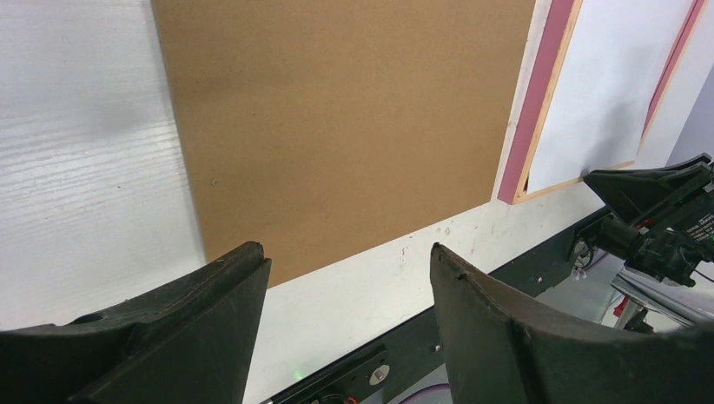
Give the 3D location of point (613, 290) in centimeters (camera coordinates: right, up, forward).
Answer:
(69.1, -23.9, 99.3)

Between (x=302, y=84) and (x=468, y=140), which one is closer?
(x=302, y=84)

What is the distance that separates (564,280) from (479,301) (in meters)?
0.73

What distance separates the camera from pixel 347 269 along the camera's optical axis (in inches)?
13.26

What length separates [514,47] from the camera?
33.7 cm

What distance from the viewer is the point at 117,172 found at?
0.20 m

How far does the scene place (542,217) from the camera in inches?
21.03

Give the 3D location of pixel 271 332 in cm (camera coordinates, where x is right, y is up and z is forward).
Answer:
(-7.3, -11.1, 31.7)

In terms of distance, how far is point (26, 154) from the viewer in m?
0.17

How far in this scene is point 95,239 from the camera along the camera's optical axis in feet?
0.67

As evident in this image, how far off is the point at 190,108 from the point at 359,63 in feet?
0.36

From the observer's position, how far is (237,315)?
11.3 cm

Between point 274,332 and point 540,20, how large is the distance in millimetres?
371

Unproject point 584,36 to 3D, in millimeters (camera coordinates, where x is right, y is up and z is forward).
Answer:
(242, 176, 398)

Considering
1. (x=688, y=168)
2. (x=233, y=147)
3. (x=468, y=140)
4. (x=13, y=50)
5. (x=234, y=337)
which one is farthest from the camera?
(x=688, y=168)

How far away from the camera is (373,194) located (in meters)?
0.31

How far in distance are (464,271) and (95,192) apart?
19.2 cm

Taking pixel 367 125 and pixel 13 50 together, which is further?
pixel 367 125

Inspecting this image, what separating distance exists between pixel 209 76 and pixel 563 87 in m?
0.38

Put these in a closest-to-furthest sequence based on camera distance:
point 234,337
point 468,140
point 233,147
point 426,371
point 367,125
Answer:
point 234,337, point 233,147, point 367,125, point 468,140, point 426,371

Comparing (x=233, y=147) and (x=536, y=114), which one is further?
(x=536, y=114)

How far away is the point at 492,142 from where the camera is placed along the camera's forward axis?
1.241 ft

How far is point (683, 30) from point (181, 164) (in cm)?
68.0
